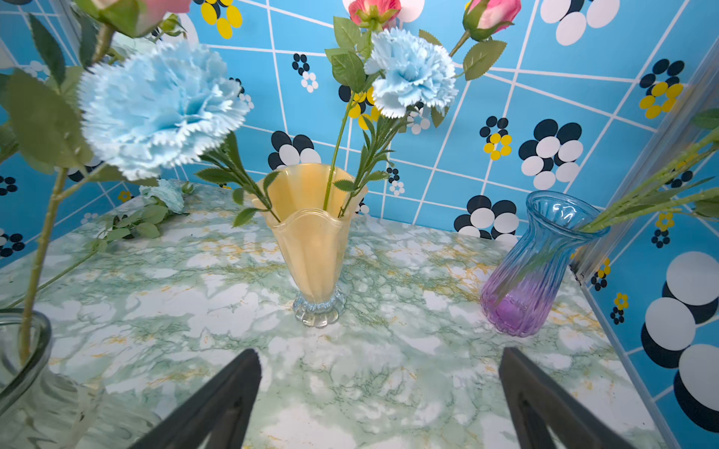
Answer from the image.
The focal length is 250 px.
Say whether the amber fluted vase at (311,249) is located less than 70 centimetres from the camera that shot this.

yes

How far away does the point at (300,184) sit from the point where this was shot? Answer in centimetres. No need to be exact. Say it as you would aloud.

thirty-eight centimetres

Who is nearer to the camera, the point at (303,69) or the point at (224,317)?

the point at (224,317)

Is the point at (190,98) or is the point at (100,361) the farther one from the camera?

the point at (100,361)

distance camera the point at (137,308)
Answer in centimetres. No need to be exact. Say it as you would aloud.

forty-one centimetres

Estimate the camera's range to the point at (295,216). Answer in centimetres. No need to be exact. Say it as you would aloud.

twenty-seven centimetres

